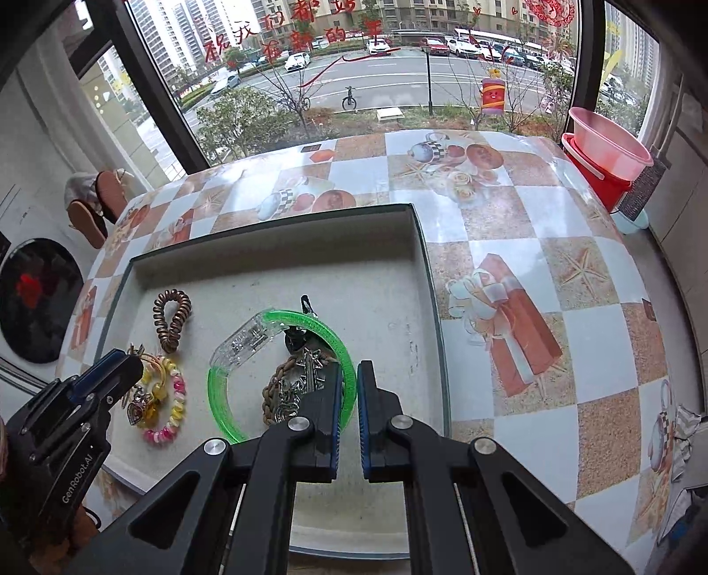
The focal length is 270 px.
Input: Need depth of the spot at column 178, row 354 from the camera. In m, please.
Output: 0.192 m
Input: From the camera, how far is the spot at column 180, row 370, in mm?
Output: 184 mm
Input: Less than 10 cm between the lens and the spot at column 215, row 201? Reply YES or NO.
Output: NO
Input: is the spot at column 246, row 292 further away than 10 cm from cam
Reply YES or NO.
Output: YES
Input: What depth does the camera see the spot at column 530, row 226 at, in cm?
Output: 18.4 cm
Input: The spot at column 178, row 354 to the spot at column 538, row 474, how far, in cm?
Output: 27.2 cm
